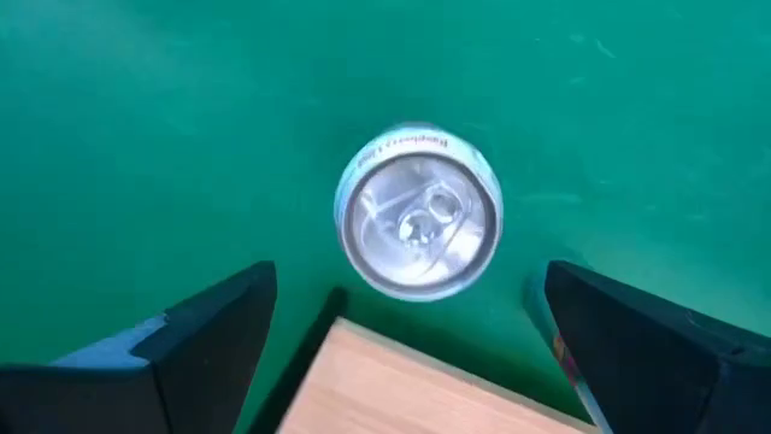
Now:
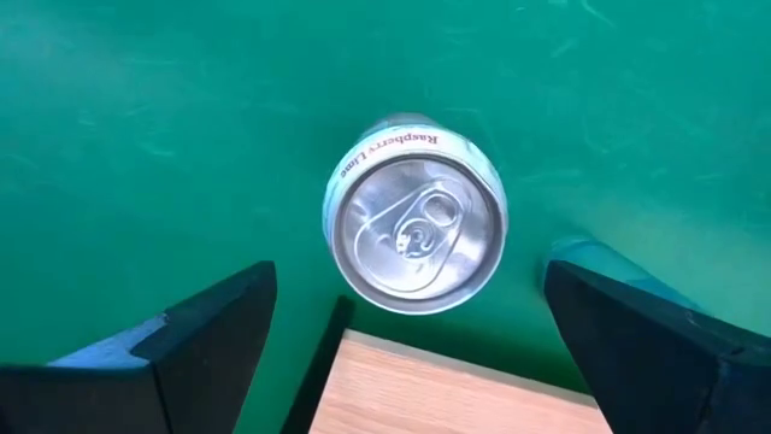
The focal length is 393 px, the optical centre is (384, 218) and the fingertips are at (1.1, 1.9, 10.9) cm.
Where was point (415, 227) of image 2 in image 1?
[417, 219]
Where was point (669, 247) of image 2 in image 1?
[655, 280]
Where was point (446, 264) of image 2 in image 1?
[441, 257]
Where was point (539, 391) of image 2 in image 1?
[510, 399]
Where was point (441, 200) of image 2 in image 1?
[444, 198]
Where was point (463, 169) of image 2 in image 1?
[467, 172]
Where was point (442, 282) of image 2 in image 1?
[436, 273]
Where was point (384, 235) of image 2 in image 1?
[389, 224]
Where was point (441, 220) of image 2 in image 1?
[442, 215]
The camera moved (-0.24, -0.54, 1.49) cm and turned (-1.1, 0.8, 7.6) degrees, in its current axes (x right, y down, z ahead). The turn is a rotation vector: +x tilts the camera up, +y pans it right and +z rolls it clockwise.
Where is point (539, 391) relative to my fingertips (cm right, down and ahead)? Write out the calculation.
Match in image 1: (510, 399)
Lens distortion: small
With the camera's turn undone = (510, 399) rotated by (1.1, -0.8, -7.6) degrees = (525, 372)
Shift in y = 372 - 391 = -19 px
Pixels from centre = 372 - 218 = 154 px
Depth = (focal length * move down - pixels from centre * move ahead) / shift = (393 * (-0.54) - 154 * 1.49) / (-19) = (-212.22 - 229.46) / (-19) = -441.68 / (-19) = 23.2 cm
Right of the camera = (x - centre x) * depth / focal length = (539 - 384) * 23.2 / 393 = 9.2 cm
Down from the camera = (y - centre y) * depth / focal length = (391 - 218) * 23.2 / 393 = 10.2 cm
From the fingertips = (right, down, depth) - fingertips = (9.2, 10.2, 23.2) - (1.1, 1.9, 10.9) = (8.1, 8.3, 12.3) cm
Between the fingers? no
